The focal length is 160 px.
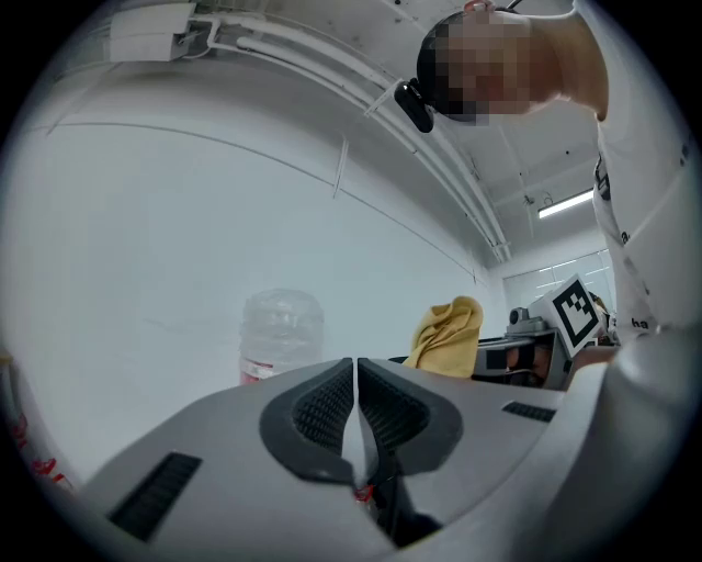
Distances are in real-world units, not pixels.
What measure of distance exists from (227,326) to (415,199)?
6.091ft

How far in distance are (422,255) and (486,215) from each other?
1366mm

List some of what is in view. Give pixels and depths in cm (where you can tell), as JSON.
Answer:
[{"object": "yellow cloth", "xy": [449, 335]}, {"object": "bottle", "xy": [282, 333], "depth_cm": 38.7}]

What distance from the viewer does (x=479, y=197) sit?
4.780 feet

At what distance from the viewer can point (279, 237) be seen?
69.3cm

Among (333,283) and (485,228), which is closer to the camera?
(333,283)

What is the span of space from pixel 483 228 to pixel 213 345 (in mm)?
2942

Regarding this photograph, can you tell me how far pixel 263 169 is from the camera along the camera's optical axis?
712 millimetres

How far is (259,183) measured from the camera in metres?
0.685

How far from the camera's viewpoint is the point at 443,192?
2165 mm

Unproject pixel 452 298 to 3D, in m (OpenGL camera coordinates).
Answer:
(1.042, -0.196, -1.542)

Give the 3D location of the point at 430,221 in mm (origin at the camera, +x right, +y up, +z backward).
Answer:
(872, 636, -1663)

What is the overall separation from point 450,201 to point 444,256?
1346 millimetres

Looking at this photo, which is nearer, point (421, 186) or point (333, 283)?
point (333, 283)

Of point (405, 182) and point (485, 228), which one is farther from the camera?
point (485, 228)

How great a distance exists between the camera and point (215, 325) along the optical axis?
474 millimetres

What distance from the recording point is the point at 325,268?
2.596ft

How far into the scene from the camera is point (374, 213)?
1117 millimetres
